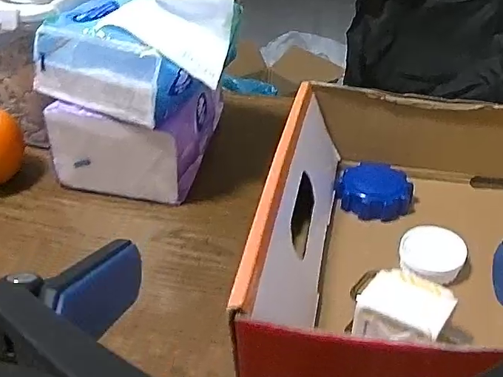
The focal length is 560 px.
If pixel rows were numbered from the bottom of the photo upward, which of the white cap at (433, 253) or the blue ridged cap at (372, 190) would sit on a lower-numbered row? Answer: the white cap
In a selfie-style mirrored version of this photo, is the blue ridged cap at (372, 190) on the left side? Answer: yes
